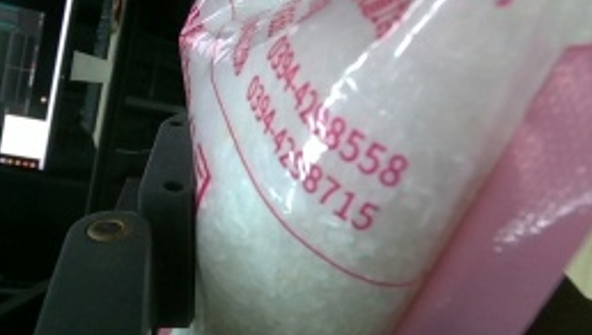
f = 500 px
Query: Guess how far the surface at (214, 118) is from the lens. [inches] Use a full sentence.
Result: The distance from the camera to the surface at (214, 118) is 3.3in.
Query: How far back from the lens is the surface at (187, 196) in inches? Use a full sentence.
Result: From the viewpoint of this photo, the surface at (187, 196) is 3.4in away.
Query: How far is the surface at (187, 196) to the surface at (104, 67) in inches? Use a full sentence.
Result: The distance separating the surface at (187, 196) and the surface at (104, 67) is roughly 53.5in.
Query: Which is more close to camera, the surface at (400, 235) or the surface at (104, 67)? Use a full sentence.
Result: Checking the surface at (400, 235) against the surface at (104, 67), the one with less depth is the surface at (400, 235).
